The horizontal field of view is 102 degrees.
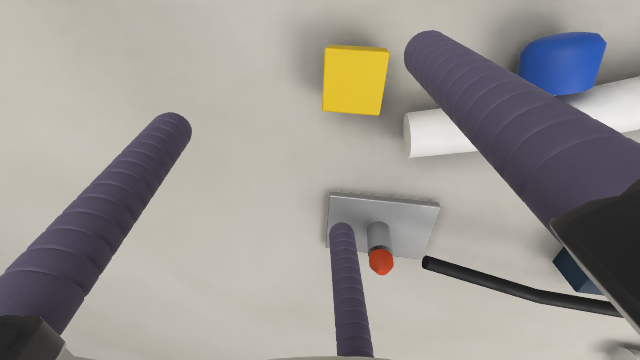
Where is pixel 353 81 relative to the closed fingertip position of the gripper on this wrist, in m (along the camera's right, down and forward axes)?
(0.031, -0.062, 0.071)

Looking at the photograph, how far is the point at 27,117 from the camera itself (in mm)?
316

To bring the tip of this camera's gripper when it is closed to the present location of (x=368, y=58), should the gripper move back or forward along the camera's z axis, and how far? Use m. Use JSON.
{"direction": "forward", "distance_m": 0.061}

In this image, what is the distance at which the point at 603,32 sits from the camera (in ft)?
0.679

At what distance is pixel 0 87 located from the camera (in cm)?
29.9

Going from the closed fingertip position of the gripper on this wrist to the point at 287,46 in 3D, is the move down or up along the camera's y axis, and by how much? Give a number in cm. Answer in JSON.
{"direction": "up", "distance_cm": 10.5}

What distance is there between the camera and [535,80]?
19.7 centimetres

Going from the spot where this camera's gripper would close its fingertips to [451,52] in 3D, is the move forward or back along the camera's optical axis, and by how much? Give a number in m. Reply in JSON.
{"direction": "back", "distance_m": 0.062}

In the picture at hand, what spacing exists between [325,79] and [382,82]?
0.046 metres

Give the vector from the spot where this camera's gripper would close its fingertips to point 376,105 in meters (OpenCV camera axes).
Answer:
(0.052, -0.045, 0.079)

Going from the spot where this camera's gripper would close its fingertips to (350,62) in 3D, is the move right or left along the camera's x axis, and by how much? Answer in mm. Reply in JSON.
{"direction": "right", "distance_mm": 28}

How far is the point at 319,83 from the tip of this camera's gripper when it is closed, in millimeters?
137

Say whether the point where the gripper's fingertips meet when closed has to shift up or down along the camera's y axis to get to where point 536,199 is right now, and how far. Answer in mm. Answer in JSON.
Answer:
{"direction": "down", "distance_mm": 21}

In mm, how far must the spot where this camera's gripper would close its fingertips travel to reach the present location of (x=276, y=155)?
169

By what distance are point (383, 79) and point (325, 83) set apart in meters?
0.046

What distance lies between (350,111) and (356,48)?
4.8 centimetres

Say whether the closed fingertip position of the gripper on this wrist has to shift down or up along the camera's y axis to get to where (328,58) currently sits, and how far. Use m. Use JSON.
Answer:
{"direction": "up", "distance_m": 0.077}

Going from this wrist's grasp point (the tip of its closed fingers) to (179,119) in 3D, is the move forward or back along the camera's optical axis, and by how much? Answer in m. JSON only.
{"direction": "back", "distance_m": 0.022}

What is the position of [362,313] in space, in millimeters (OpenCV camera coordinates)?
(21, 66, 129)

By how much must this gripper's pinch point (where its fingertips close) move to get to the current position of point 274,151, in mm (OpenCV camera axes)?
(-48, -15, 160)
